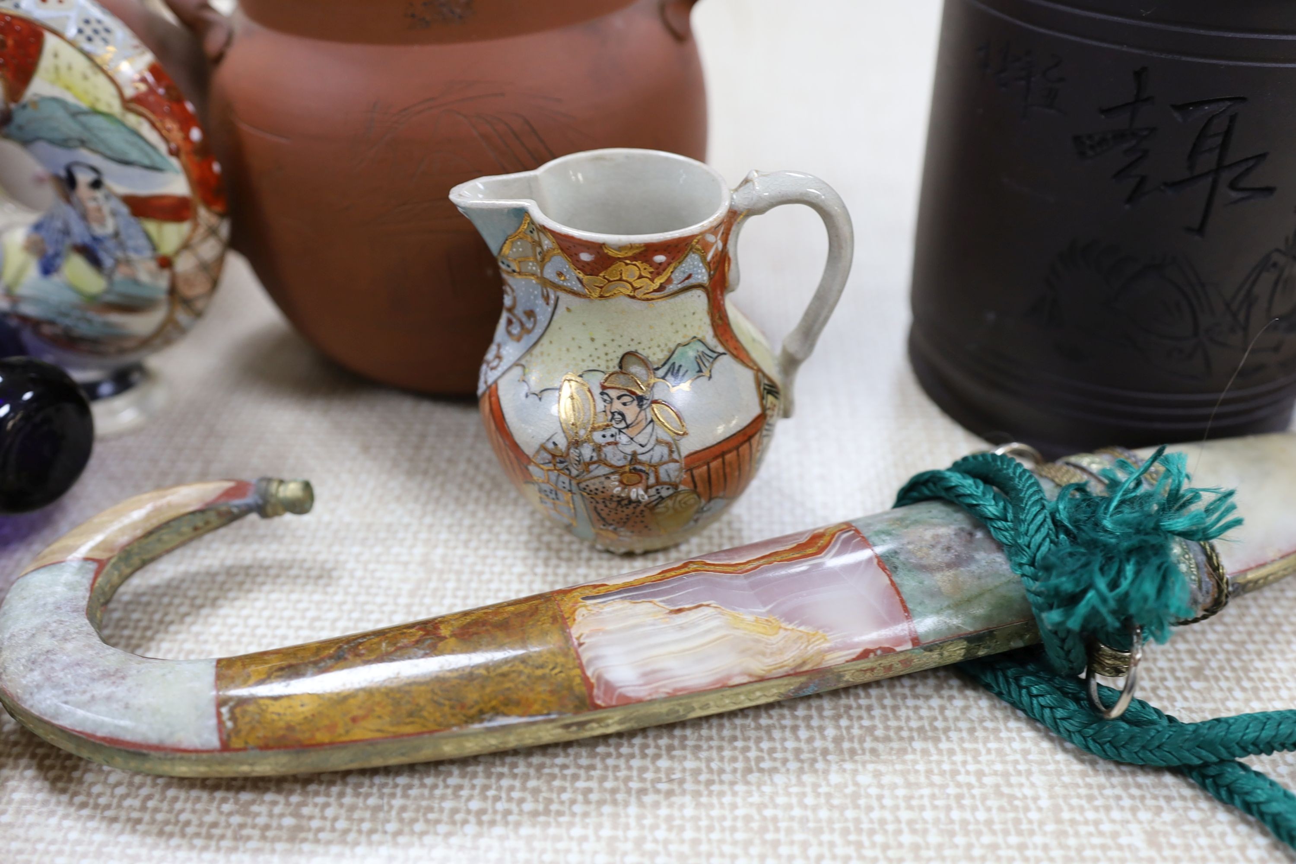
How long is the silver ring located at (1124, 687) from one end to the other in cm? Roughly is fine. -> 2 cm.
Please, the length of the jug handle located at (832, 270) in cm? Roughly is fine. -> 5 cm.
Width of the jug handle located at (832, 270) greater than 5 cm? -> No.
Distance from the satsuma ceramic jug located at (636, 340) to the jug spout located at (495, 204) in cm? Roughly is fine. -> 4 cm.
The gilt panel on scabbard located at (419, 685): how long in cm? Roughly is fine. -> 7 cm.
How far does the satsuma ceramic jug located at (636, 340) lie from the point of view of this shot in cm? Roughly is fine. -> 32 cm.
The satsuma ceramic jug located at (636, 340): how wide in cm? Roughly is fine. -> 9 cm.
